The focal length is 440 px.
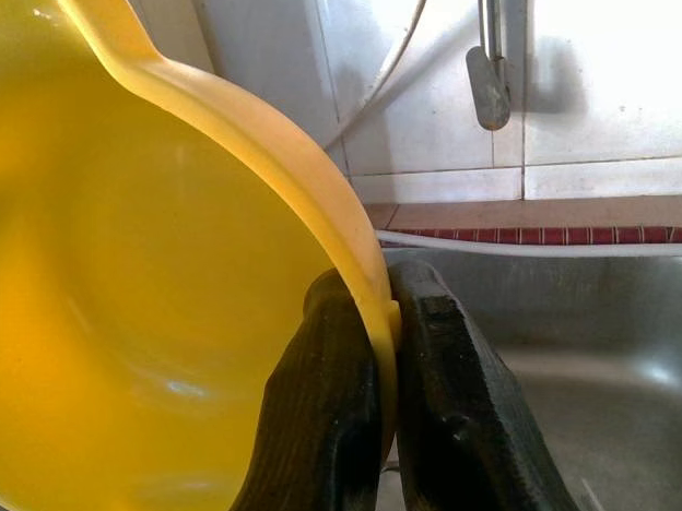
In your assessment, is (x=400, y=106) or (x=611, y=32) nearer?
(x=611, y=32)

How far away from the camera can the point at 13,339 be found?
0.136 metres

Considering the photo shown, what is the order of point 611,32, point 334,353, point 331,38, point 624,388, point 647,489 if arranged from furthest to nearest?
point 331,38
point 624,388
point 611,32
point 647,489
point 334,353

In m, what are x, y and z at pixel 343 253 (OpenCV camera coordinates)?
(0.000, 0.000, 0.063)

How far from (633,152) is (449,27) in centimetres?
21.0

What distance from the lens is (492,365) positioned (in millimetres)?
61

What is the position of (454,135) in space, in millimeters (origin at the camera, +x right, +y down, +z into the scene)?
(119, -126, 463)

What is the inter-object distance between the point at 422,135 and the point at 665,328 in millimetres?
287

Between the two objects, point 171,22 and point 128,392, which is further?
point 171,22

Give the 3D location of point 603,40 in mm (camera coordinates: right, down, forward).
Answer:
(228, -187, 381)

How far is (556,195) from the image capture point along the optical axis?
45.7cm

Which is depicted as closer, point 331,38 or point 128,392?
point 128,392

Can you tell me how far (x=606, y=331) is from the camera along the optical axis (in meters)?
0.409

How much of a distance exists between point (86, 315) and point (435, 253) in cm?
33.7

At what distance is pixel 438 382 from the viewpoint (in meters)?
0.059

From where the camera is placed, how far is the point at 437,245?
0.430 metres

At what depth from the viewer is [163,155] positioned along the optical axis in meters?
0.112

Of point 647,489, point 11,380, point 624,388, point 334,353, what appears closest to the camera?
point 334,353

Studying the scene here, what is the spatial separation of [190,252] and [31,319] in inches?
2.33

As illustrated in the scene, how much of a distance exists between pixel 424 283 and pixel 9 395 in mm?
134

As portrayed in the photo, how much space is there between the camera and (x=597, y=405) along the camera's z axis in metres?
0.412

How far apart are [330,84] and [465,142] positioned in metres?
0.158

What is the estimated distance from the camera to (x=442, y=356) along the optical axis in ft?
0.203
